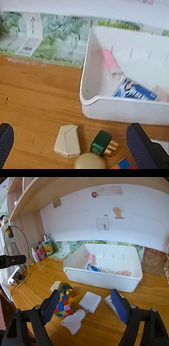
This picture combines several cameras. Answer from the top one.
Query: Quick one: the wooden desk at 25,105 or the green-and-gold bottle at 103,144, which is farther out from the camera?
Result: The wooden desk
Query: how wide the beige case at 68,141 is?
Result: Around 43 mm
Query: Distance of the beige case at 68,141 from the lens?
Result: Around 298 mm
